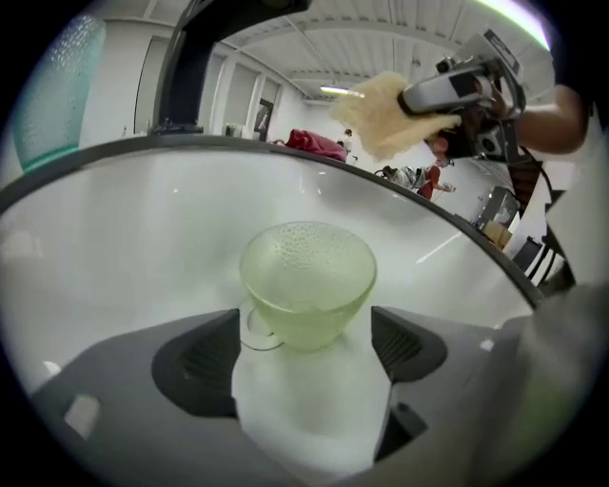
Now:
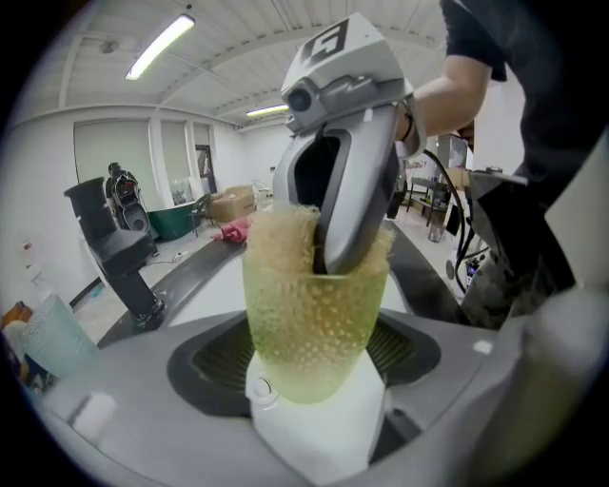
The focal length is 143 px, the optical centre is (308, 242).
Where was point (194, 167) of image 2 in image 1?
[251, 119]
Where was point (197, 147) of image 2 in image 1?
[261, 101]
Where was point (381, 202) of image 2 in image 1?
moved
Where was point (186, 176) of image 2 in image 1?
[241, 124]
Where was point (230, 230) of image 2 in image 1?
[301, 135]
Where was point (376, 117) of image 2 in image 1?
moved
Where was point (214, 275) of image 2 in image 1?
[272, 154]
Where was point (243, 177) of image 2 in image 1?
hidden
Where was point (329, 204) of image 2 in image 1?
moved
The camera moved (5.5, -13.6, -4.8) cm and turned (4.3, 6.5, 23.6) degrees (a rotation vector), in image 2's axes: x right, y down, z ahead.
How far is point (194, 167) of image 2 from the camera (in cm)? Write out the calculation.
In image 1: (251, 119)
Lens distortion: too large to triangulate
Depth by eye: about 288.1 cm
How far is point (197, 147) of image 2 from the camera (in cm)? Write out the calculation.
In image 1: (261, 101)
Lens distortion: too large to triangulate
Depth by eye: about 291.9 cm
